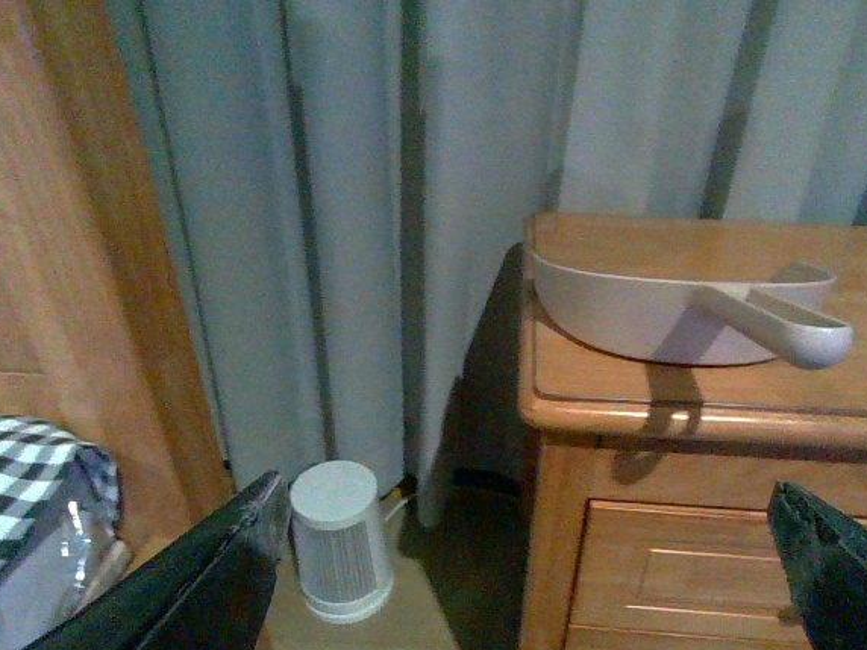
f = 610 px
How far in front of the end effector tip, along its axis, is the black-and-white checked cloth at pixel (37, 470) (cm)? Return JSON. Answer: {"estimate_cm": 16.8}
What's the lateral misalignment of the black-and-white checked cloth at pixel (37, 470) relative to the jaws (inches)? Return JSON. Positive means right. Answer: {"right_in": -9.3}
